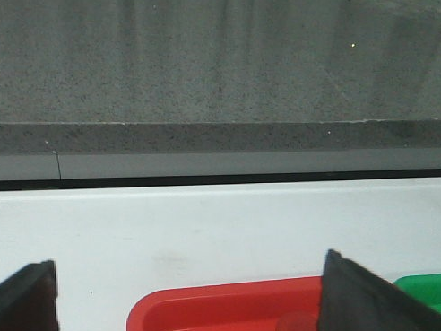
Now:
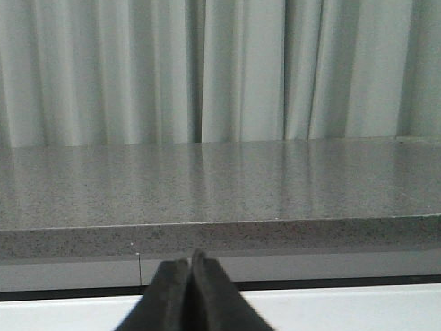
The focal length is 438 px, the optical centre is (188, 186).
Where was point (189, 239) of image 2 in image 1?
[111, 139]
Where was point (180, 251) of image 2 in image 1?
[102, 151]
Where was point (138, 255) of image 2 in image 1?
[55, 153]
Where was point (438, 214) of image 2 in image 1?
[365, 121]
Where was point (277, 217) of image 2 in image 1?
[206, 118]
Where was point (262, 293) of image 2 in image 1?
[186, 190]
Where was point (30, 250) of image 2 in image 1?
out of view
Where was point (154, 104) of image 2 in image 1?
out of view
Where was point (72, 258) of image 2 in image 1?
out of view
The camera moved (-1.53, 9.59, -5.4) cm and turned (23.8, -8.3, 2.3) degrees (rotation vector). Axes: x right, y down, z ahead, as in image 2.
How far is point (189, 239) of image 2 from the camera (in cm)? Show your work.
Same point in image 1: (111, 139)
Lens distortion: small
Without the rotation = (111, 139) rotated by (-23.8, 8.3, -2.3) degrees = (176, 327)
Parallax in y = 327 - 239 = 88 px
Pixels from centre = 327 - 186 = 141 px
Depth = (focal length * move down - pixels from centre * move ahead) / parallax = (438 * 9.59 - 141 * (-5.4)) / 88 = (4200.42 - (-761.4)) / 88 = 4961.82 / 88 = 56.4 cm
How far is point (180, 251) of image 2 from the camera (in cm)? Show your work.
Same point in image 1: (102, 151)
Lens distortion: small
Without the rotation = (102, 151) rotated by (-23.8, 8.3, -2.3) degrees = (167, 340)
Parallax in y = 340 - 251 = 89 px
Pixels from centre = 340 - 186 = 154 px
Depth = (focal length * move down - pixels from centre * move ahead) / parallax = (438 * 9.59 - 154 * (-5.4)) / 89 = (4200.42 - (-831.6)) / 89 = 5032.02 / 89 = 56.5 cm
